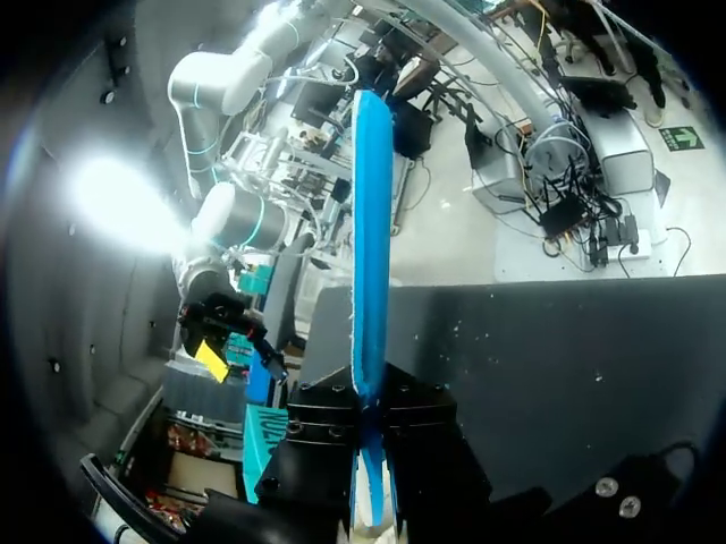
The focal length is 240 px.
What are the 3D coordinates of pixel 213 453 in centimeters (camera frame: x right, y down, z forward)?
(-260.0, 280.6, 243.1)

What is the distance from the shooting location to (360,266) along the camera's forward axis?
0.076 meters

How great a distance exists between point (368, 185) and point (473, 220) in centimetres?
131.9

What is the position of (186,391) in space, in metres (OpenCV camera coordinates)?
(-1.352, 0.798, 1.187)

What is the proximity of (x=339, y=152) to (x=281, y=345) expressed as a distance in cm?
194.8

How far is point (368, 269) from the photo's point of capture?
0.250ft

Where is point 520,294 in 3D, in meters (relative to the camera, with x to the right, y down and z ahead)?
(0.146, 0.013, 0.208)

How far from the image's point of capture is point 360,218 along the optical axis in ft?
0.232

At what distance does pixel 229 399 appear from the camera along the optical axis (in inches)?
52.79

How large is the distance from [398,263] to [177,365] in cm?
189.2

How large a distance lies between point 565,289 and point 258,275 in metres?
2.883

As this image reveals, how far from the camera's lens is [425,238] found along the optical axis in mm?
1547

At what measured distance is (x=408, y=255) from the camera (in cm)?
166.2

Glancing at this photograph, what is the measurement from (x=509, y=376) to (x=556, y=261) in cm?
76.0

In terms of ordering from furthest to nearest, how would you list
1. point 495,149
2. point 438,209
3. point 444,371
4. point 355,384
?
1. point 438,209
2. point 495,149
3. point 444,371
4. point 355,384

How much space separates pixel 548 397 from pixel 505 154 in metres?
0.923

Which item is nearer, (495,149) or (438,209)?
(495,149)

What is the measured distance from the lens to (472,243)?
118.9cm

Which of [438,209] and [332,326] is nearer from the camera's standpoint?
[332,326]

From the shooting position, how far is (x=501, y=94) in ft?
3.881

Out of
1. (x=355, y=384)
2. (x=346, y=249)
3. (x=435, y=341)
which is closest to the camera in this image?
(x=355, y=384)

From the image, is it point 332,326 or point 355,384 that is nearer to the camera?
point 355,384

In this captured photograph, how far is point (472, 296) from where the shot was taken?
26.2 cm
